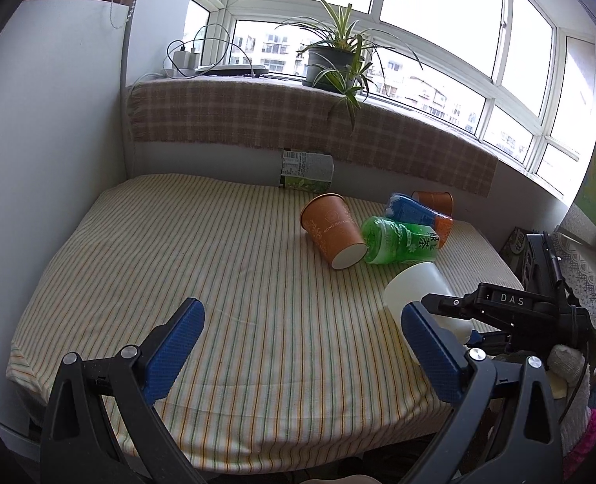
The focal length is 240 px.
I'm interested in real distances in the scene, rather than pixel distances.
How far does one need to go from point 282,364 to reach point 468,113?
1602 millimetres

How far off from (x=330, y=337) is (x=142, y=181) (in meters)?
0.454

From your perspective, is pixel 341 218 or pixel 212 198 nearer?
pixel 341 218

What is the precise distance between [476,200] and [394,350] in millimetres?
546

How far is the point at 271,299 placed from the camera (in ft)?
0.871

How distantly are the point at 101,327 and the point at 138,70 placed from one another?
0.518 m

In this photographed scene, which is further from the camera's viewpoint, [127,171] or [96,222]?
[127,171]

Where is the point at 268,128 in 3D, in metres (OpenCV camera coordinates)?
(-0.056, -0.211, 0.414)

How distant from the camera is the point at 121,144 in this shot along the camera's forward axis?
39.6 centimetres

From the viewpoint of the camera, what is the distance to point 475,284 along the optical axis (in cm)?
35.9

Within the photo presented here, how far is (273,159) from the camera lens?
450 millimetres

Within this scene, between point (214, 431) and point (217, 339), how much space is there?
0.091 m

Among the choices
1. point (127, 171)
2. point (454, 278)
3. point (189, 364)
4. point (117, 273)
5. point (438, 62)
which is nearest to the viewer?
point (189, 364)

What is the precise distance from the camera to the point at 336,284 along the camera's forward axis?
0.303m

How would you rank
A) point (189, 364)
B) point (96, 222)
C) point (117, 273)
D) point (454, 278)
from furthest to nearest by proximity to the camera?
point (454, 278)
point (96, 222)
point (117, 273)
point (189, 364)

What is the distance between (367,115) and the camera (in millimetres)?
406

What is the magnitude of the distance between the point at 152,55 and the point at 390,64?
1.068 m

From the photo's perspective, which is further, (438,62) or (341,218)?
(438,62)

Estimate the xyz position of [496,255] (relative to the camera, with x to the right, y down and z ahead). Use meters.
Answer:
(0.511, 0.037, 0.471)

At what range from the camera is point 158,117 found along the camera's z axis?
1.223 ft

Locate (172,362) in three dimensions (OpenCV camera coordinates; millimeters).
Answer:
(-46, 45, 73)

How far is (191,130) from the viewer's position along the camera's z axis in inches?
15.75

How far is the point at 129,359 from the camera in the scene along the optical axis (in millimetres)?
58
